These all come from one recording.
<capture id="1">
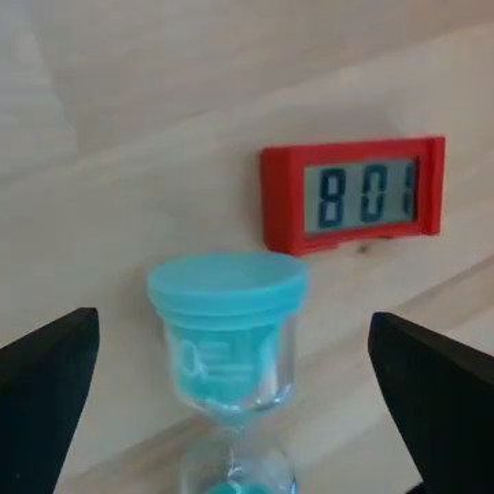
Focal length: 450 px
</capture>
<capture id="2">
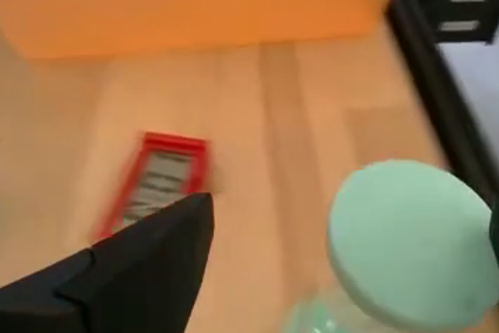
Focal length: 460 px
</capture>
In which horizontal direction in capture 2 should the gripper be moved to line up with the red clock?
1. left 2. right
1
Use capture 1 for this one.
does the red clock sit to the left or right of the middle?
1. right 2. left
1
